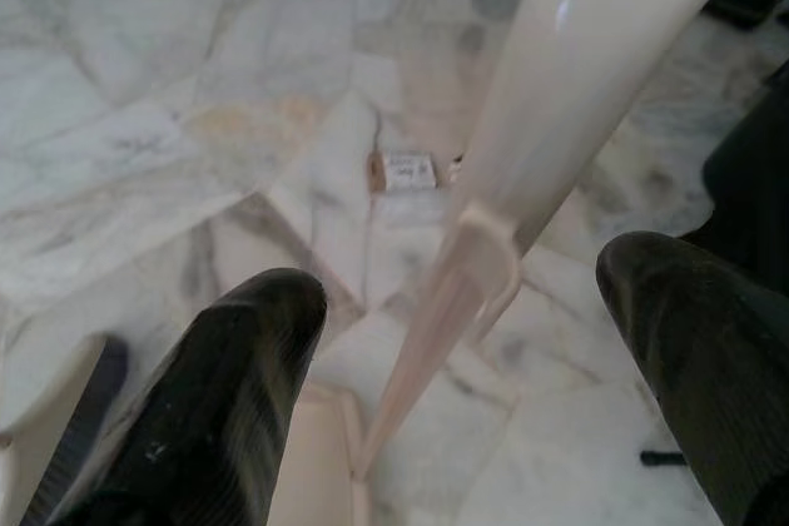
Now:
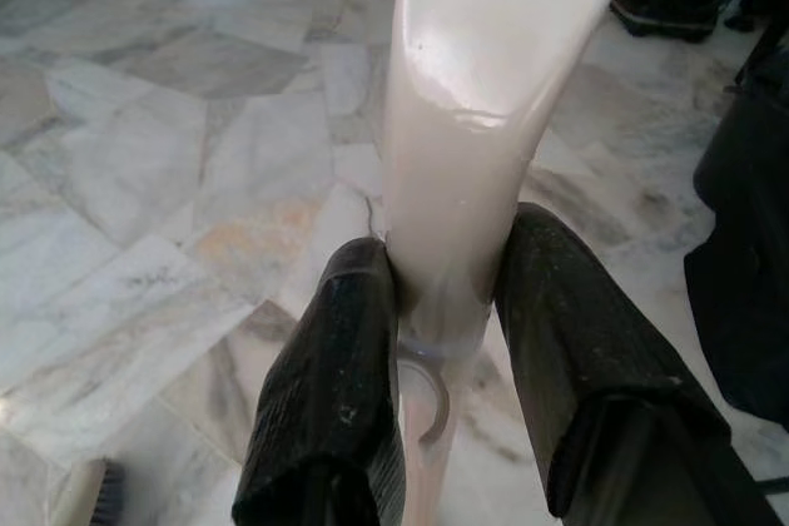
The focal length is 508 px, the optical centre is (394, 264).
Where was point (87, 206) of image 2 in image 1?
[83, 54]
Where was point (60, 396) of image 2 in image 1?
[30, 242]
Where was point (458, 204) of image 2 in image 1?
moved
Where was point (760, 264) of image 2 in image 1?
[748, 259]
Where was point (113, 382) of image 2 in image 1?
[86, 240]
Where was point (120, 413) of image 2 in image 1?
[90, 272]
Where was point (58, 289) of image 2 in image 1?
[41, 135]
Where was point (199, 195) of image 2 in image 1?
[205, 71]
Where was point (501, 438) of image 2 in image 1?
[461, 371]
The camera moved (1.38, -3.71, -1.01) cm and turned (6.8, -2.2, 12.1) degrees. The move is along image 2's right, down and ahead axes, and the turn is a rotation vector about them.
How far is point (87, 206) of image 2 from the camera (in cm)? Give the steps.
Same point in image 1: (83, 54)
Lens distortion: small
With the camera's turn undone = (83, 54) rotated by (-6.8, 2.2, -12.1) degrees = (90, 188)
Disparity in y = 188 − 206 = -18 px
Pixels from centre = 188 − 264 = -76 px
Depth = (focal length × move down − pixels from centre × move ahead) / disparity = (508 × (-3.71) − (-76) × (-1.01)) / (-18) = (-1884.68 − 76.76) / (-18) = -1961.44 / (-18) = 109.0 cm
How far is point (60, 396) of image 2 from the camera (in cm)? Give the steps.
Same point in image 1: (30, 242)
Lens distortion: small
With the camera's turn undone = (30, 242) rotated by (-6.8, 2.2, -12.1) degrees = (65, 375)
Disparity in y = 375 − 396 = -21 px
Pixels from centre = 375 − 264 = 111 px
Depth = (focal length × move down − pixels from centre × move ahead) / disparity = (508 × (-3.71) − 111 × (-1.01)) / (-21) = (-1884.68 − (-112.11)) / (-21) = -1772.57 / (-21) = 84.4 cm
